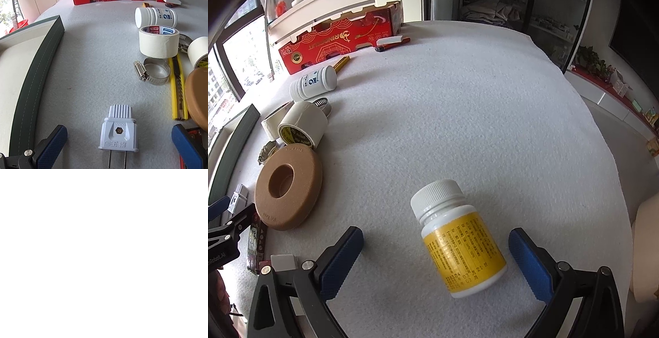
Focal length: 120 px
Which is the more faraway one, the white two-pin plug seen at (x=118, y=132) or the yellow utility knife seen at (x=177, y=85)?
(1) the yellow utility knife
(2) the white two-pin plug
1
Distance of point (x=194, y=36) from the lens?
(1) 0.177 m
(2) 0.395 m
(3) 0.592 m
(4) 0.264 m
1
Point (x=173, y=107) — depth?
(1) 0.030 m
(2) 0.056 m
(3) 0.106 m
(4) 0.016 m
3
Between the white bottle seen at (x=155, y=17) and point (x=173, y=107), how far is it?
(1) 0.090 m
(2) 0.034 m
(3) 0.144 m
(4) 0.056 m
3
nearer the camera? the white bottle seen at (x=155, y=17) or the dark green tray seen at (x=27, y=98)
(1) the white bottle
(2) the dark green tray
2
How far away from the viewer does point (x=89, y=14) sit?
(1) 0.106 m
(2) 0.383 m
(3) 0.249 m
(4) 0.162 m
3
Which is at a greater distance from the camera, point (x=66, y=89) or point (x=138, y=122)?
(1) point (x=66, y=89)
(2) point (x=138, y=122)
1
